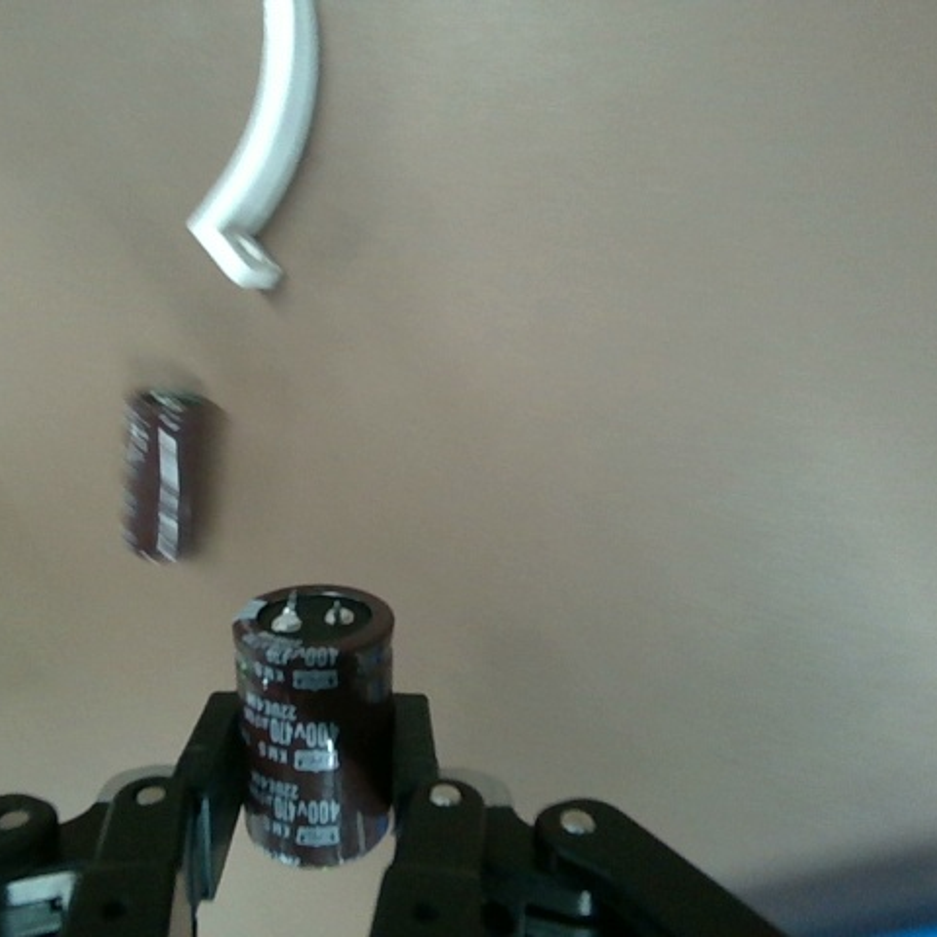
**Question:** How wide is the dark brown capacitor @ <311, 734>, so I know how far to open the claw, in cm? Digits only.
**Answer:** 2.8

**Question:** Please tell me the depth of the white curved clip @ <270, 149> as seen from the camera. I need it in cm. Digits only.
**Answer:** 24.0

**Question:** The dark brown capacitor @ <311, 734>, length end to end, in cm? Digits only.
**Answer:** 5.1

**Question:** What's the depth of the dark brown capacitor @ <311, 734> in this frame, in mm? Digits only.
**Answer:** 130

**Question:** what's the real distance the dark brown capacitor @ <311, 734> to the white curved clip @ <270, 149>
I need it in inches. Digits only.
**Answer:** 7.3

